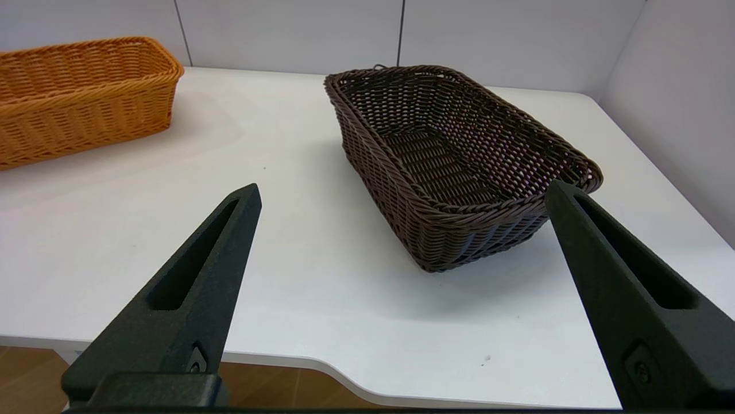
<question>Estimate the camera's range to point [500, 86].</question>
<answer>0.687 meters.</answer>
<question>Estimate the camera's range to point [339, 257].</question>
<answer>0.343 meters.</answer>
<question>Estimate the camera's range to point [105, 349].</question>
<answer>0.065 meters.</answer>
